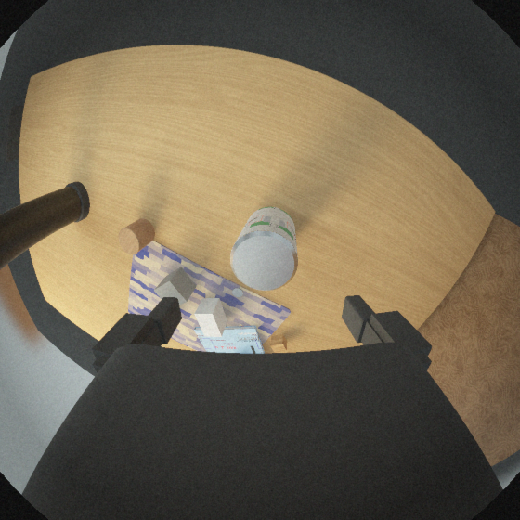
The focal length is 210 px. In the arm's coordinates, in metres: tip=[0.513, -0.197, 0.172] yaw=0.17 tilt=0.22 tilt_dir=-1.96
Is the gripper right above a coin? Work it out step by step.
Coin: pixel (237, 292)
Where the gripper would land: (278, 206)
Error right in the picture ~ -0.072 m
Error up in the picture ~ -0.157 m
Picture right, in the arm's axes = (cos(yaw), sin(yaw)) = (cos(0.17), sin(0.17)) = (0.986, 0.169)
Picture up, in the arm's axes = (-sin(yaw), cos(yaw)) = (-0.169, 0.986)
Move = error right * picture right + error up * picture up = -0.072 * (0.986, 0.169) + (-0.157) * (-0.169, 0.986) = (-0.044, -0.167) m
New position = tip + move = (0.513, -0.197) + (-0.044, -0.167) = (0.469, -0.364) m
Distance to move = sqrt((-0.044)**2 + (-0.167)**2) = 0.173 m
Lined up (within 0.02 m)? 0.173 >= 0.02, so no
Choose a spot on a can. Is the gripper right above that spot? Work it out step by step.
Can: pixel (266, 250)
Where the gripper would land: (278, 206)
Error right in the picture ~ -0.008 m
Error up in the picture ~ -0.020 m
Picture right, in the arm's axes = (cos(yaw), sin(yaw)) = (cos(0.17), sin(0.17)) = (0.986, 0.169)
Picture up, in the arm's axes = (-sin(yaw), cos(yaw)) = (-0.169, 0.986)
Move = error right * picture right + error up * picture up = -0.008 * (0.986, 0.169) + (-0.020) * (-0.169, 0.986) = (-0.005, -0.021) m
New position = tip + move = (0.513, -0.197) + (-0.005, -0.021) = (0.508, -0.218) m
Distance to move = sqrt((-0.005)**2 + (-0.021)**2) = 0.022 m
Lined up (within 0.02 m)? 0.022 >= 0.02, so no
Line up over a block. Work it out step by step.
Block: pixel (176, 286)
Where the gripper would land: (278, 206)
Error right in the picture ~ -0.168 m
Error up in the picture ~ -0.125 m
Picture right, in the arm's axes = (cos(yaw), sin(yaw)) = (cos(0.17), sin(0.17)) = (0.986, 0.169)
Picture up, in the arm's axes = (-sin(yaw), cos(yaw)) = (-0.169, 0.986)
Move = error right * picture right + error up * picture up = -0.168 * (0.986, 0.169) + (-0.125) * (-0.169, 0.986) = (-0.145, -0.152) m
New position = tip + move = (0.513, -0.197) + (-0.145, -0.152) = (0.368, -0.349) m
Distance to move = sqrt((-0.145)**2 + (-0.152)**2) = 0.210 m
Lined up before the move (within 0.02 m)? 0.210 >= 0.02, so no
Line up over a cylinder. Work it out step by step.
Cylinder: pixel (136, 236)
Where the gripper would land: (278, 206)
Error right in the picture ~ -0.219 m
Error up in the picture ~ -0.029 m
Picture right, in the arm's axes = (cos(yaw), sin(yaw)) = (cos(0.17), sin(0.17)) = (0.986, 0.169)
Picture up, in the arm's axes = (-sin(yaw), cos(yaw)) = (-0.169, 0.986)
Move = error right * picture right + error up * picture up = -0.219 * (0.986, 0.169) + (-0.029) * (-0.169, 0.986) = (-0.211, -0.066) m
New position = tip + move = (0.513, -0.197) + (-0.211, -0.066) = (0.302, -0.263) m
Distance to move = sqrt((-0.211)**2 + (-0.066)**2) = 0.221 m
Lined up before the move (within 0.02 m)? 0.221 >= 0.02, so no
